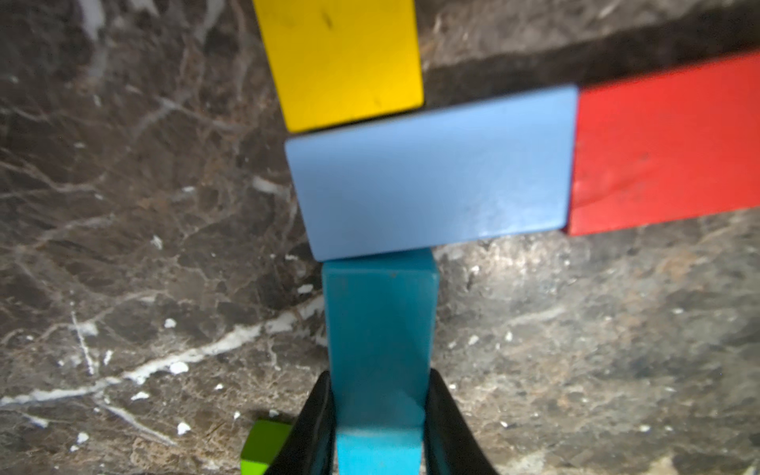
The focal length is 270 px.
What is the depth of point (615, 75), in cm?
6.1
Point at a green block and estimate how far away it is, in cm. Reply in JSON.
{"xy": [267, 436], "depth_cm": 10.6}
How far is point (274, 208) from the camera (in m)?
0.08
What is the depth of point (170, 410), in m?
0.11
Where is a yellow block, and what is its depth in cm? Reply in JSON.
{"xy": [323, 60], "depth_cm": 5.1}
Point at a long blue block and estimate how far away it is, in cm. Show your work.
Pixel: (457, 173)
Opposite edges: (300, 205), (572, 155)
Size in the image = √((572 - 300)² + (205 - 155)²) = 277 px
True size ≈ 5.8 cm
Depth = focal length × true size / size in the image = 270 × 5.8 / 277 = 5.7 cm
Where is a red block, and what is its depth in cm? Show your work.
Pixel: (669, 139)
Opposite edges: (653, 75), (676, 219)
Size in the image = √((676 - 653)² + (219 - 75)²) = 146 px
True size ≈ 2.9 cm
Depth = focal length × true size / size in the image = 270 × 2.9 / 146 = 5.4 cm
